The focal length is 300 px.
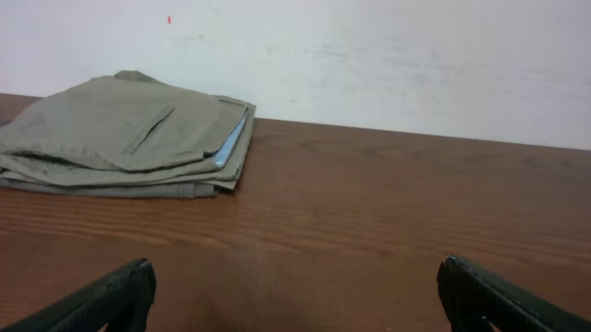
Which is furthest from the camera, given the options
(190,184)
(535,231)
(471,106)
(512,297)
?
(471,106)

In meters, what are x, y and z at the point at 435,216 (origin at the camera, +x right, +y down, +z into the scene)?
(0.185, 0.067, 0.402)

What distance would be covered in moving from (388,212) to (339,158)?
142mm

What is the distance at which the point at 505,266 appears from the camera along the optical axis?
339mm

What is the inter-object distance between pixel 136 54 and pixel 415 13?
0.501 metres

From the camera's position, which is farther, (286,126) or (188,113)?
(286,126)

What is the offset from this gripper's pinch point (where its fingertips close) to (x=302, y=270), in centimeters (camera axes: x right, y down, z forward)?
(0.6, 7.1, 20.6)

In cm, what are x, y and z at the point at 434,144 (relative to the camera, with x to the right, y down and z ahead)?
(27.5, -4.5, 60.0)

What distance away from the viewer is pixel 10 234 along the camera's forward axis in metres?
0.297

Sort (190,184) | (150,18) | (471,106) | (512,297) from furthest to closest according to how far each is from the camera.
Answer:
(471,106) > (150,18) > (190,184) > (512,297)

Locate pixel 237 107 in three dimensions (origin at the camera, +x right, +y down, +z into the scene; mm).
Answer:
(-101, -100, 507)

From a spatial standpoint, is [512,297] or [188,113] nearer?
[512,297]

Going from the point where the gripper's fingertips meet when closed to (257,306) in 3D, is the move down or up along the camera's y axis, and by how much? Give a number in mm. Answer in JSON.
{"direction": "down", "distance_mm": 90}

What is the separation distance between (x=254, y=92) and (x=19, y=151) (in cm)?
36.1

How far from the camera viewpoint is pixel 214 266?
0.294 meters

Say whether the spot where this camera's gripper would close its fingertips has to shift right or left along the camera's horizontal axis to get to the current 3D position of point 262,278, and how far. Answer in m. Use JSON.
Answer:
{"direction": "left", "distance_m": 0.033}

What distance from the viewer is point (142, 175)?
352mm

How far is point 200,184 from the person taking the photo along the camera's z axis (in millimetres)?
367

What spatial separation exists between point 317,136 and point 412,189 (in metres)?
0.199

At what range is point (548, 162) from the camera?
0.588 metres

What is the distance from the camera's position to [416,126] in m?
0.625

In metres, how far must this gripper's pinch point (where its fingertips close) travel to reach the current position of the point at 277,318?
0.188

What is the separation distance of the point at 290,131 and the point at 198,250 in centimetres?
32.0

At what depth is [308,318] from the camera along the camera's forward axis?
25.9 centimetres

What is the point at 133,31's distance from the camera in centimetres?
52.2

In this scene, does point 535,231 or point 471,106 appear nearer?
point 535,231

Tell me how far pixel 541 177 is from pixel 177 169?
606mm
